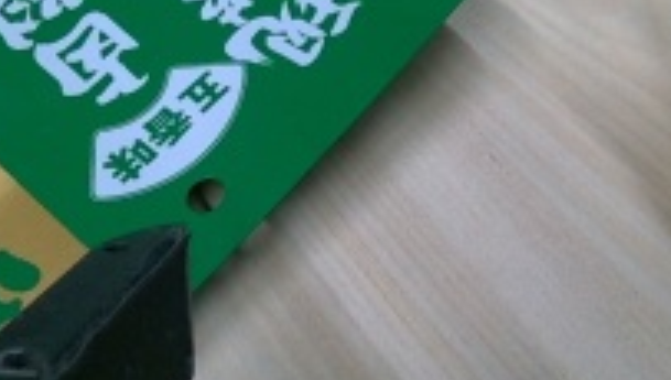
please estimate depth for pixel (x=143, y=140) The distance between the lens and pixel (x=143, y=140) is 0.155 meters.
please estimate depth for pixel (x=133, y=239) The distance between the lens and pixel (x=133, y=239) is 0.090 meters.
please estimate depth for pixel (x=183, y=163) The distance between the lens and pixel (x=183, y=163) is 0.152 meters.
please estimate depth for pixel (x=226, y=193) The distance between the lens and pixel (x=226, y=193) is 0.149 meters.
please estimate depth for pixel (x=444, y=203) The distance between the lens and pixel (x=444, y=203) is 0.150 meters.
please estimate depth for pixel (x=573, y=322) The distance between the lens and pixel (x=573, y=322) is 0.135 meters.
